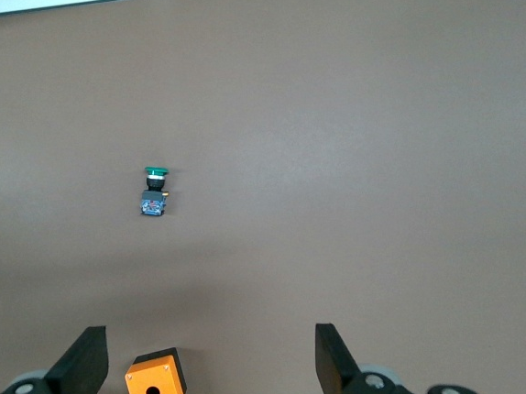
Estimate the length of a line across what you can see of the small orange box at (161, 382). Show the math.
True size ≈ 8.5 cm
Edge pixels: (129, 392), (182, 377)
Size in pixels = √((182 - 129)² + (392 - 377)²) = 55 px
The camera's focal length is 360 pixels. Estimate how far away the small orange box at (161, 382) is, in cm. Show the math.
Distance from the camera = focal length × true size / size in pixels = 360 × 8.5 / 55 = 55.6 cm
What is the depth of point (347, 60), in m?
0.589
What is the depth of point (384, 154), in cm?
59.3
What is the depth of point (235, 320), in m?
0.606
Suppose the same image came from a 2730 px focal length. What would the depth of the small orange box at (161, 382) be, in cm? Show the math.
Distance from the camera = focal length × true size / size in pixels = 2730 × 8.5 / 55 = 421.9 cm
